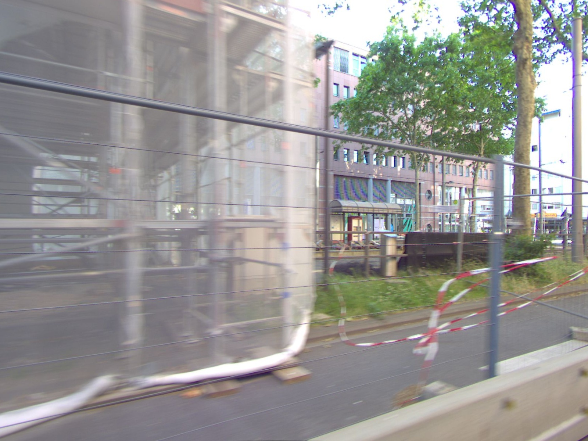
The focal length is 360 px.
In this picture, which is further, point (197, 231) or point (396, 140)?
point (197, 231)

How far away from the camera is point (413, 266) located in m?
8.16

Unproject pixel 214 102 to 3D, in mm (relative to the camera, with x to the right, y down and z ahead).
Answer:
(-344, -486, 1547)

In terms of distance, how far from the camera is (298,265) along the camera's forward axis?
5.05 meters

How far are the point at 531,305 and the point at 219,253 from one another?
6.15m

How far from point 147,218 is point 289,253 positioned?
2014mm

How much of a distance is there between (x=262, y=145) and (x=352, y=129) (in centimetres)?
243

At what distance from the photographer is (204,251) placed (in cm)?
344

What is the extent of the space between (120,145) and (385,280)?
18.9ft

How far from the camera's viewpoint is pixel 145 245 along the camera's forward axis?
3177mm

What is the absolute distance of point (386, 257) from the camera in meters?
8.26

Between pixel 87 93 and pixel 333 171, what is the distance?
35204 mm

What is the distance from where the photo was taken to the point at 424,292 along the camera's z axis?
686 cm

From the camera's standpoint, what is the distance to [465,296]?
696cm

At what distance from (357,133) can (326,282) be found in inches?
179

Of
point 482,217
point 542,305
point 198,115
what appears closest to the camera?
point 482,217

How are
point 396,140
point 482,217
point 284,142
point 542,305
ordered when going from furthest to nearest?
point 542,305 > point 284,142 > point 482,217 > point 396,140

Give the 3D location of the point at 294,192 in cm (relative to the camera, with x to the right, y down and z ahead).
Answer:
(1, -38, 496)

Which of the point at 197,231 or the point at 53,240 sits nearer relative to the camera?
the point at 53,240

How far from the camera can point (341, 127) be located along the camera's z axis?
2022 millimetres

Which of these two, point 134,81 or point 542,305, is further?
point 542,305

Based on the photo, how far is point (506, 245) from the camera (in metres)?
9.39

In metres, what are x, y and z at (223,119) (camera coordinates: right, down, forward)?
(-0.67, -0.93, 3.43)
